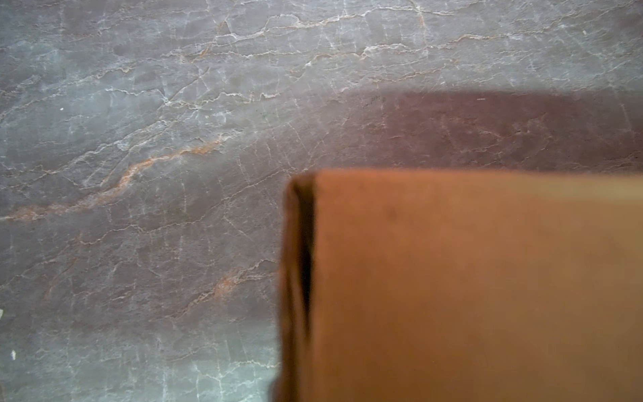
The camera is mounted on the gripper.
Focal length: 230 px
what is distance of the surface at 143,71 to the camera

Approximately 0.200 m.

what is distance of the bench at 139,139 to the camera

Approximately 0.184 m.

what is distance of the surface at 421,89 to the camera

Approximately 0.188 m.

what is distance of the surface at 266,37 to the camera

Approximately 0.204 m.

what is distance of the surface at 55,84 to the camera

Approximately 0.199 m.

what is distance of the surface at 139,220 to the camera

Approximately 0.169 m.

